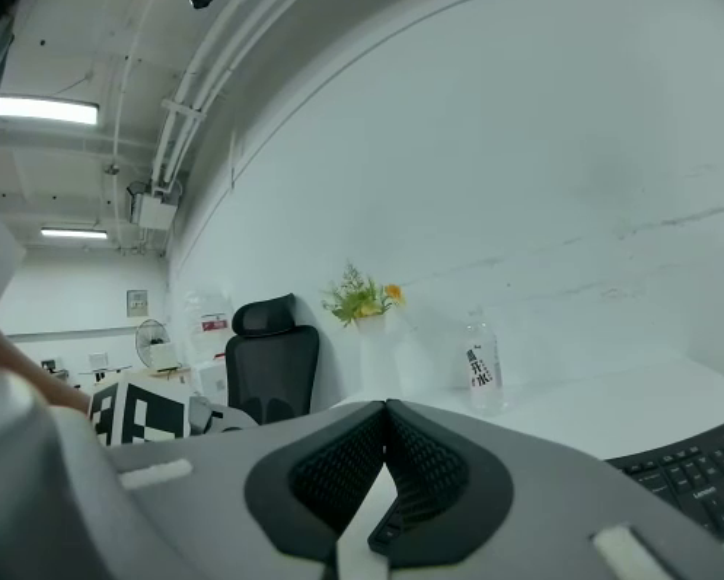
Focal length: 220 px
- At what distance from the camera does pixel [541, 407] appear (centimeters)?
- about 30.2 cm
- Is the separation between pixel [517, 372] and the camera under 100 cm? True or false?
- true
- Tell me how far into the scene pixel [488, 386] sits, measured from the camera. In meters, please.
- about 0.347 m
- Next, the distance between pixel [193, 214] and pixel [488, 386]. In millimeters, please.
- about 3400 mm
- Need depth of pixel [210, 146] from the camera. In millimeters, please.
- about 2159 mm
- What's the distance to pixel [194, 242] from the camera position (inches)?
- about 90.0 in
